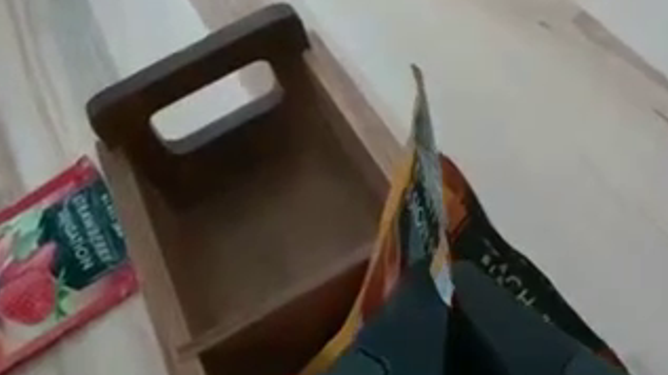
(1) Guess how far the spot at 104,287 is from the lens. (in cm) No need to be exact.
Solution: roughly 24 cm
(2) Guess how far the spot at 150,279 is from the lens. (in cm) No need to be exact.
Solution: roughly 18 cm
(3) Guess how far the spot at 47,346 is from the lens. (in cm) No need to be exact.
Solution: roughly 24 cm
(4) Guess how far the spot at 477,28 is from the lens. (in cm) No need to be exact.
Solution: roughly 27 cm
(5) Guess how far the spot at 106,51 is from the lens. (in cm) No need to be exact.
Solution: roughly 32 cm
